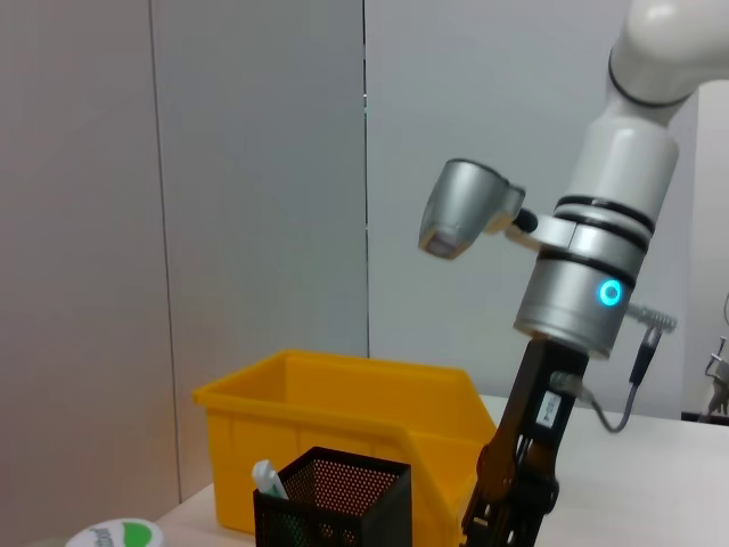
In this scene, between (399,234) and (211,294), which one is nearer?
(211,294)

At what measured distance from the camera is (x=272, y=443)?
20.91 inches

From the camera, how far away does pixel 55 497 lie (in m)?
0.498

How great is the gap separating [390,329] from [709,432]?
0.406 meters

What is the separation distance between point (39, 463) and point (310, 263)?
1.307 feet

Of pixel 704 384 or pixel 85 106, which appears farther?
pixel 704 384

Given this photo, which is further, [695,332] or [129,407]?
[695,332]

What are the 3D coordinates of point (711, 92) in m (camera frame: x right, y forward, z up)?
(1.215, 2.403, 0.630)

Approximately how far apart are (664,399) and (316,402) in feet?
1.509

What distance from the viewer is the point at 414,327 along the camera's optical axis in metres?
0.956

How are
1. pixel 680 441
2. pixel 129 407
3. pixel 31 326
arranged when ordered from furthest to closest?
pixel 680 441 → pixel 129 407 → pixel 31 326

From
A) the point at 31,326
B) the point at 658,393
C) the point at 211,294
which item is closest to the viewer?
the point at 31,326

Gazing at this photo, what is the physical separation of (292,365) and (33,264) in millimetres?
263

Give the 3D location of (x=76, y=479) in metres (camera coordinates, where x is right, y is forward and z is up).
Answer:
(-0.206, 0.515, -0.149)

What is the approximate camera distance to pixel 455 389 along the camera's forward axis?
0.595 meters

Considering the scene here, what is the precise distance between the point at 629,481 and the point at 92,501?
1.537 feet

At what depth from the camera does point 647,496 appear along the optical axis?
61.9cm

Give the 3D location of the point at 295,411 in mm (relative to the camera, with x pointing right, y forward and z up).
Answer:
(-45, 513, -100)

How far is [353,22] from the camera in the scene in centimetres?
88.6

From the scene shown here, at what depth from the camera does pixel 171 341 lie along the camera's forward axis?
60.2 centimetres

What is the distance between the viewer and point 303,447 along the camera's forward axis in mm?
519

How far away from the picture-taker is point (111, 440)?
544 millimetres

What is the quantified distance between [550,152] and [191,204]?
45.9cm
